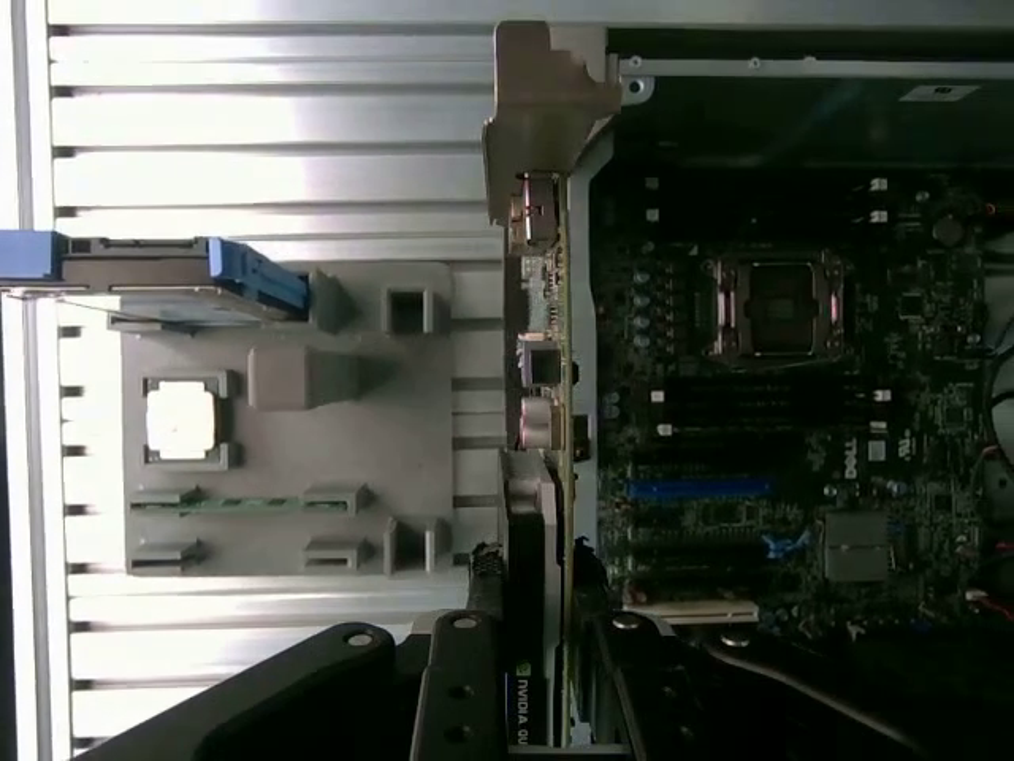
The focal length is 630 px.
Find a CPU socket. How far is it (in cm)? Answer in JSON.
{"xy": [780, 309], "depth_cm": 40.7}
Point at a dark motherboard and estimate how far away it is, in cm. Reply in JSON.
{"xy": [794, 352], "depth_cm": 40.7}
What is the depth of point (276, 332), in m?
0.412
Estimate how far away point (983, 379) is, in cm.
41.6
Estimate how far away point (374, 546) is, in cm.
41.9
